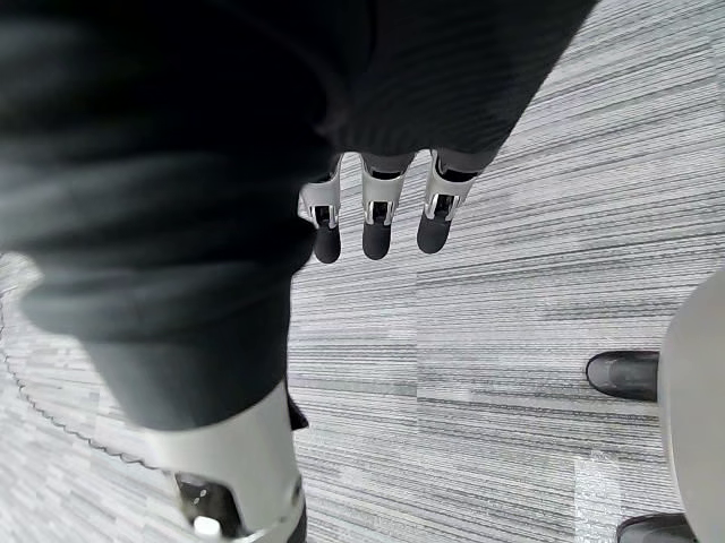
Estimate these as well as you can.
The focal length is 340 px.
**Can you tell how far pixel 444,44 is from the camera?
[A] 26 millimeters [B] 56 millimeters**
[B]

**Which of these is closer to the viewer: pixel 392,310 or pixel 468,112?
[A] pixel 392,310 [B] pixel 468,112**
[B]

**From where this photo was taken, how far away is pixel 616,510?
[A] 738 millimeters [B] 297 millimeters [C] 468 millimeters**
[C]

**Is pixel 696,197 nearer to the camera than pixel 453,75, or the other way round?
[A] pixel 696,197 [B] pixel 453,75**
[B]

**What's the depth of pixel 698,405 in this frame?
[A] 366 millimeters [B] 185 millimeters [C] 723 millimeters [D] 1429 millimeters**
[B]

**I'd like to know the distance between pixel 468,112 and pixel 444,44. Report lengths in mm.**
23 millimeters

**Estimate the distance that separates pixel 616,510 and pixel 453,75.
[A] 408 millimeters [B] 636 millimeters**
[B]

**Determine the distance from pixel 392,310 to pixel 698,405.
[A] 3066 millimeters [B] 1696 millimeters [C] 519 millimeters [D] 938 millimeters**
[C]

